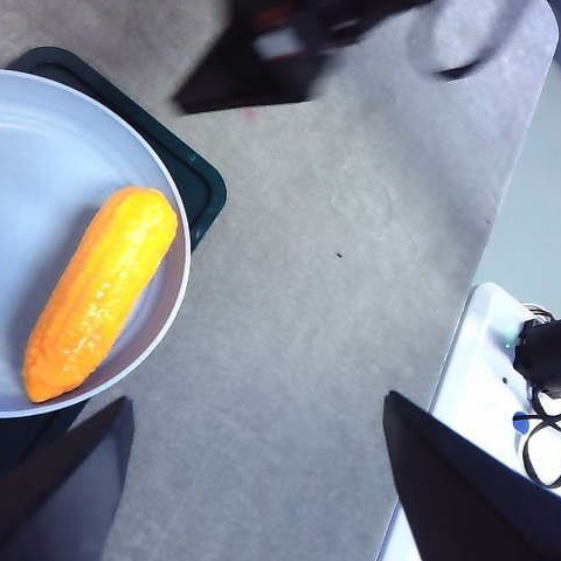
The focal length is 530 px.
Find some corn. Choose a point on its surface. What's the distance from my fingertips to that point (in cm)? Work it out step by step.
Where the fingertips would meet: at (264, 408), depth ≈ 12.3 cm
Corn: at (101, 293), depth ≈ 29.2 cm
Ahead = object depth - fingertip depth = 29.2 - 12.3 = 16.9 cm
Right of the fingertips ≈ -8.8 cm
Down from the fingertips ≈ -2.3 cm
Straight-line distance = √(ahead² + right² + down²) = √(16.9² + (-8.8)² + (-2.3)²) = 19.2 cm
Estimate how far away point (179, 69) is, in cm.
41.2
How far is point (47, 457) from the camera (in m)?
0.092
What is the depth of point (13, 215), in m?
0.324
